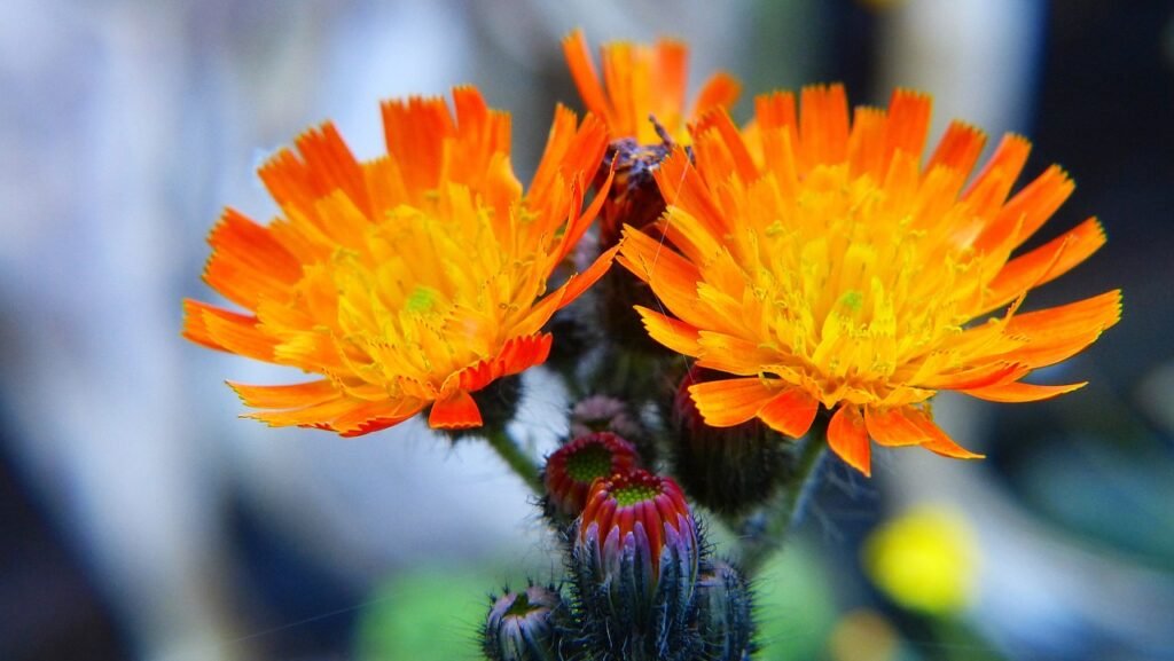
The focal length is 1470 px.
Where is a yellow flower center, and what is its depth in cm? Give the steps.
Location: (848, 280)
Endpoints: (703, 273), (983, 282)
Span in pixels = √((983 − 703)² + (282 − 273)²) = 280 px
True span ≈ 1.2 cm
Depth = focal length × true span ÷ span in pixels = 1470 × 1.2 ÷ 280 = 6.3 cm
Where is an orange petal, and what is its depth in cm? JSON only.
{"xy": [1045, 264], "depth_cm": 6.5}
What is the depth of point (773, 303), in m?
0.06
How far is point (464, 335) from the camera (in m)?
0.06
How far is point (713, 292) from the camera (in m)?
0.06
